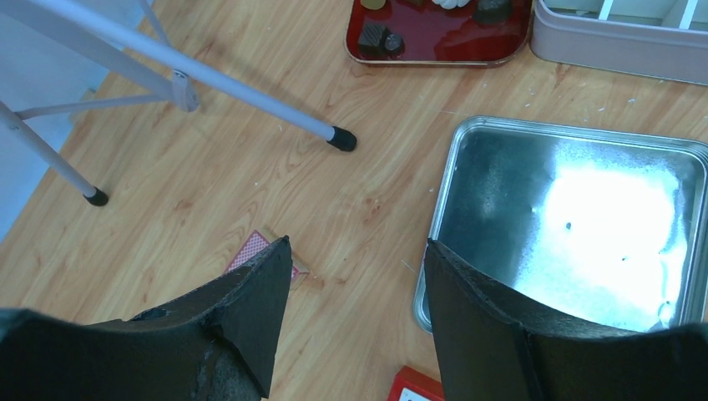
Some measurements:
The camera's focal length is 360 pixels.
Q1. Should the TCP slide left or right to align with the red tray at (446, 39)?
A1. right

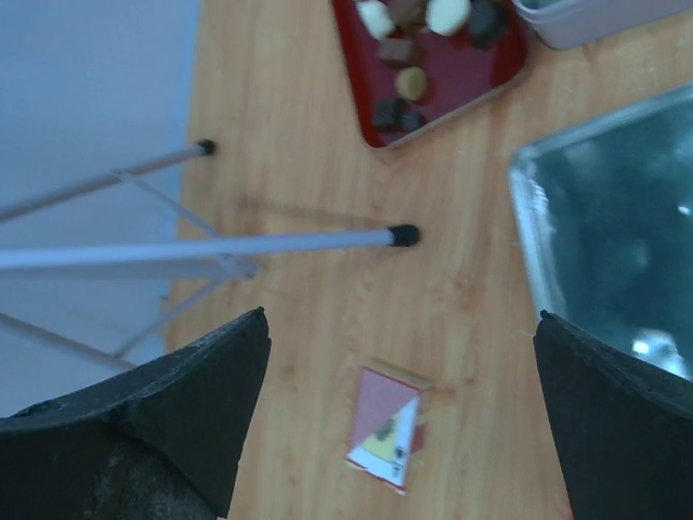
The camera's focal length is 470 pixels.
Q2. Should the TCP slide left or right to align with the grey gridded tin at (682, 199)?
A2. right

